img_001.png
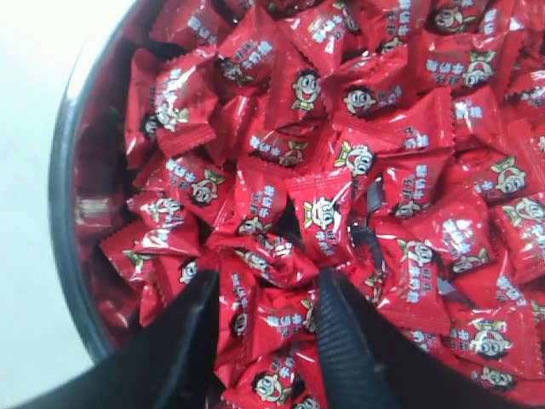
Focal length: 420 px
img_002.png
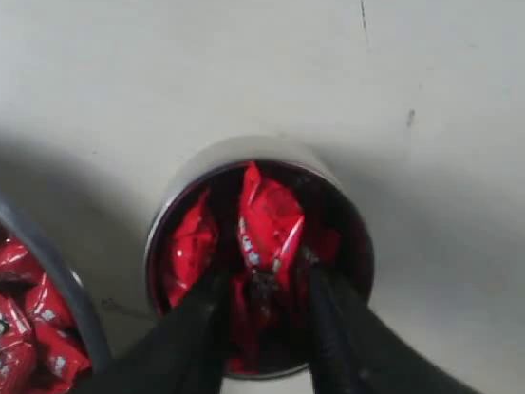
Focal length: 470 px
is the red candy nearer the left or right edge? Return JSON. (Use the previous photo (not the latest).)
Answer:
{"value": "right"}
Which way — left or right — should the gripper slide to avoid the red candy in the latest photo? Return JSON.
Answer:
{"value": "right"}
